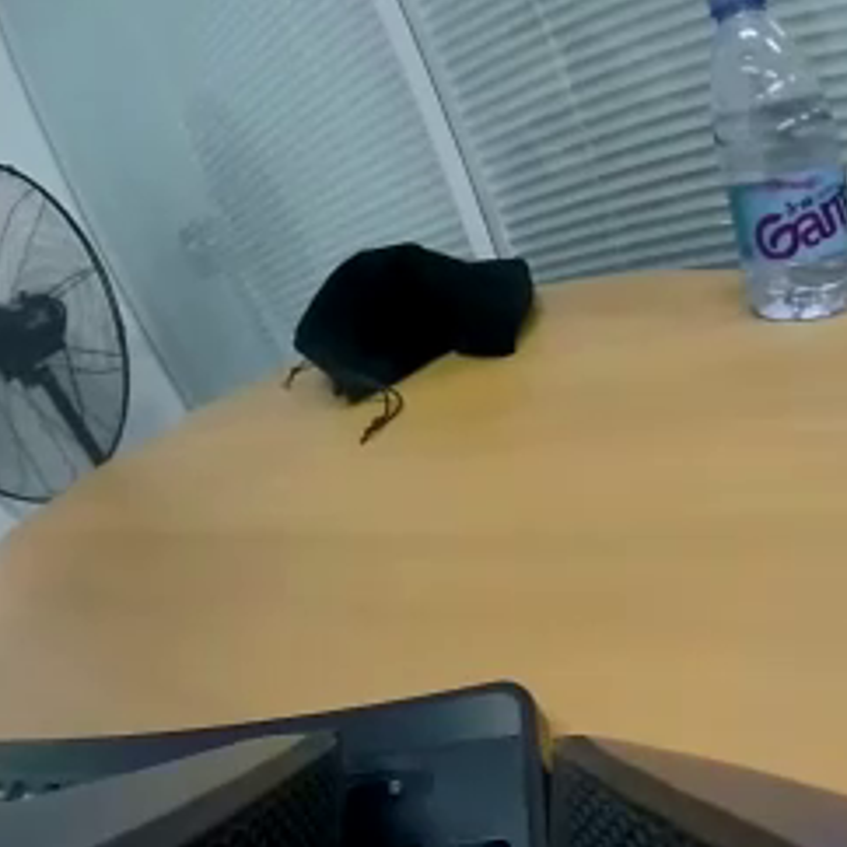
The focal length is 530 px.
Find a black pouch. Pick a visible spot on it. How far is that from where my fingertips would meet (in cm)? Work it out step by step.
Where the fingertips would meet: at (428, 719), depth ≈ 10.7 cm
Black pouch: at (407, 313), depth ≈ 43.2 cm
Ahead = object depth − fingertip depth = 43.2 − 10.7 = 32.5 cm
Right of the fingertips ≈ -3.8 cm
Down from the fingertips ≈ -18.5 cm
Distance = √(ahead² + right² + down²) = √(32.5² + (-3.8)² + (-18.5)²) = 37.6 cm
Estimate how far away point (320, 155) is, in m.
0.71
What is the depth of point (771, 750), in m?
0.10
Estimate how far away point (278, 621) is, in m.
0.21
